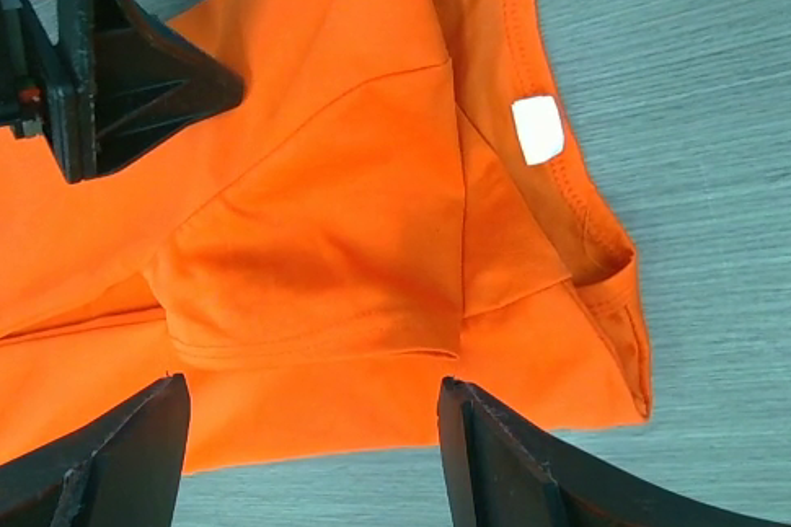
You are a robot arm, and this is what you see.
Question: Looking at the image, is the orange t-shirt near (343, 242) situated on the gripper's left or right?
Answer: Right.

Question: In the approach direction, what's the distance between the fingertips and the orange t-shirt? Answer in meters. Round it.
Answer: 0.13 m.

